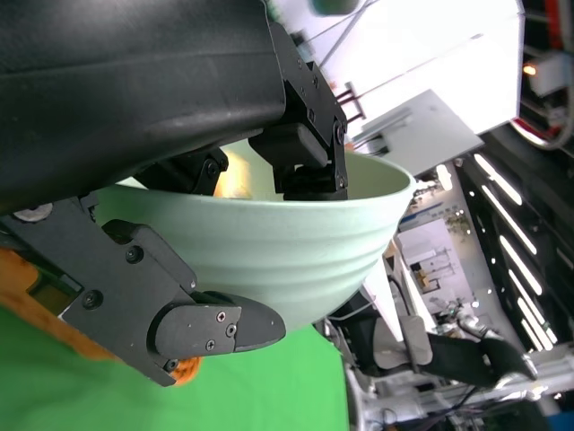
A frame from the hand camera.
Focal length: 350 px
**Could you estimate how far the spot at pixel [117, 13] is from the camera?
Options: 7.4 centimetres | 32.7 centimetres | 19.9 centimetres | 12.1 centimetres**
7.4 centimetres

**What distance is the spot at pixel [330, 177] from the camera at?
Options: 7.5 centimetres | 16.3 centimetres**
16.3 centimetres

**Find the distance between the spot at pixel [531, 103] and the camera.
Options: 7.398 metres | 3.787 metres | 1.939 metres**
3.787 metres

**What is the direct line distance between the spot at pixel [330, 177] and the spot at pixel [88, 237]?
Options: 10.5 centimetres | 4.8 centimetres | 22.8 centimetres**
10.5 centimetres

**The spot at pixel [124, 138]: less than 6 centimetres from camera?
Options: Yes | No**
No

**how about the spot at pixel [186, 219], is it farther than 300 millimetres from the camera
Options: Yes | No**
No

